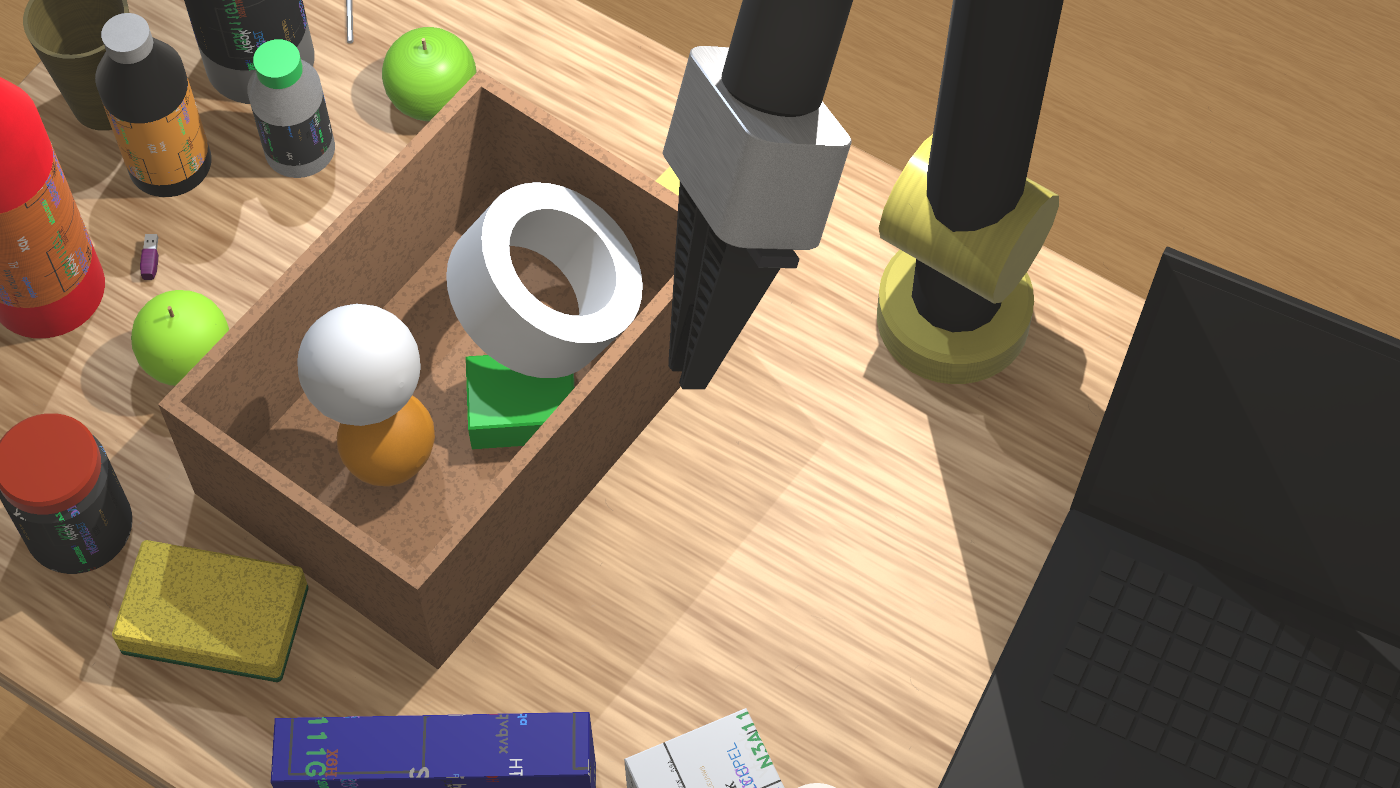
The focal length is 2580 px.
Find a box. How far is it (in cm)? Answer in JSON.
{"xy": [435, 751], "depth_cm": 145.5}
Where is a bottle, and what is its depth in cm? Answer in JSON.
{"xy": [290, 111], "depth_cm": 167.8}
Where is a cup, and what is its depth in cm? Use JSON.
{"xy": [68, 39], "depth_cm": 174.1}
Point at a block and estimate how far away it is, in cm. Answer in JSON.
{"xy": [508, 402], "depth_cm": 162.3}
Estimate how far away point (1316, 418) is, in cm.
149.7
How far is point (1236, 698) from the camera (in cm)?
154.7
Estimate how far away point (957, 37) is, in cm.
140.1
